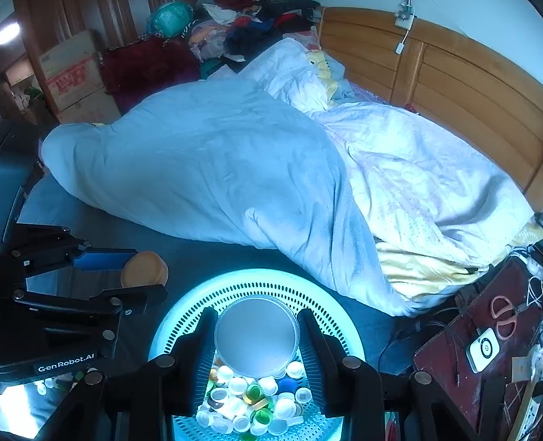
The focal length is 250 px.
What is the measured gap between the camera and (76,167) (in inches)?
30.56

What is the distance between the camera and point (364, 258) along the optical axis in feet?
1.56

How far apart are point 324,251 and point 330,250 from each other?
1.4 centimetres

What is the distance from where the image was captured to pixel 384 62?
2.903 ft

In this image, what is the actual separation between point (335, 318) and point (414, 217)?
305 millimetres

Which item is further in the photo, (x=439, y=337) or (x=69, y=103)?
(x=69, y=103)

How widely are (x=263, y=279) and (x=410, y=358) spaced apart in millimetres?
358

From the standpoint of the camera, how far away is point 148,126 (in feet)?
3.10

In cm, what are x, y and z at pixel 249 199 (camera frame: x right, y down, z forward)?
(-5.0, -4.9, 56.4)

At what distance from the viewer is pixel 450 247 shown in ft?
1.41

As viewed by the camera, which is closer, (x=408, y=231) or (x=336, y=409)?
(x=336, y=409)

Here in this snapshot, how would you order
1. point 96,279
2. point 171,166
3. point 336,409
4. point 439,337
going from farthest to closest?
point 171,166 → point 96,279 → point 439,337 → point 336,409

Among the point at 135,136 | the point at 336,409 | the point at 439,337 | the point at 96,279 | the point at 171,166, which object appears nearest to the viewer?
the point at 336,409

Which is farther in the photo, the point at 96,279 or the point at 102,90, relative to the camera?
the point at 102,90

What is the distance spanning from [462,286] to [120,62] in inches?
78.65

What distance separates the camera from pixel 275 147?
662 mm

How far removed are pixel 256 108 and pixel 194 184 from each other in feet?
1.31

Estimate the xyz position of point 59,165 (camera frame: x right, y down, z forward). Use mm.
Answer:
(-919, -281, 779)

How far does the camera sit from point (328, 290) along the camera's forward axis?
1.685 ft

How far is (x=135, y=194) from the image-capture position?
2.315ft

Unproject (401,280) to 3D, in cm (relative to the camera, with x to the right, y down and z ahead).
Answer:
(27.9, 12.0, 46.7)

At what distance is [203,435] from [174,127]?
1.01 meters

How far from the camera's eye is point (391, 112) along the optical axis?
26.88 inches
